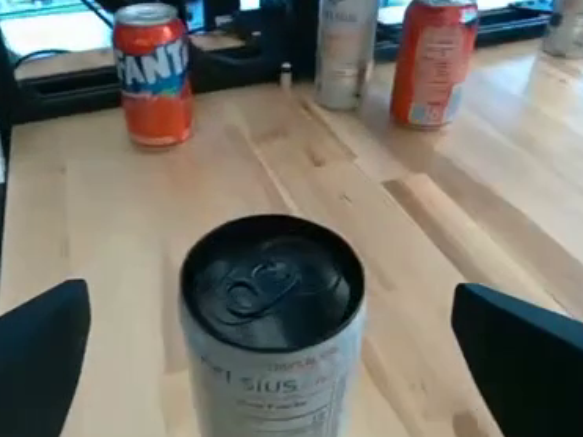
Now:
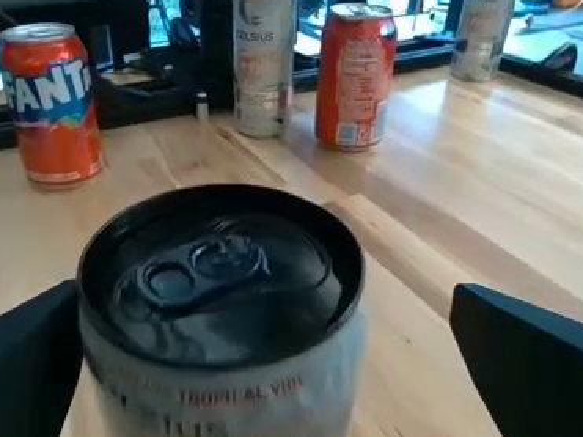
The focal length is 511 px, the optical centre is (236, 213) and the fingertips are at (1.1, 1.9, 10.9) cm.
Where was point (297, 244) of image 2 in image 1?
[320, 257]
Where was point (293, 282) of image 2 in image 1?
[317, 287]
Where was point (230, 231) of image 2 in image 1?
[277, 251]
